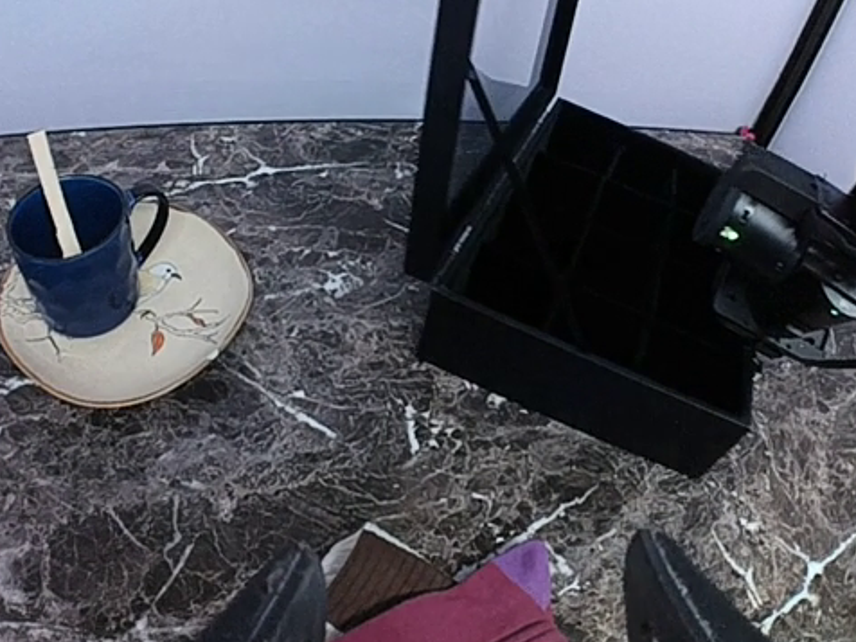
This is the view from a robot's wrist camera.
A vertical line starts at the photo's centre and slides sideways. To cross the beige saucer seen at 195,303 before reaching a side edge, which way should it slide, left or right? Left.
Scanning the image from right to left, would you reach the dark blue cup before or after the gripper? After.
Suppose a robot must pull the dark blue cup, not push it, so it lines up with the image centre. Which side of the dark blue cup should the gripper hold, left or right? Right.
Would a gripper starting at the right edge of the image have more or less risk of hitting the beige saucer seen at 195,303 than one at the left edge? Less.
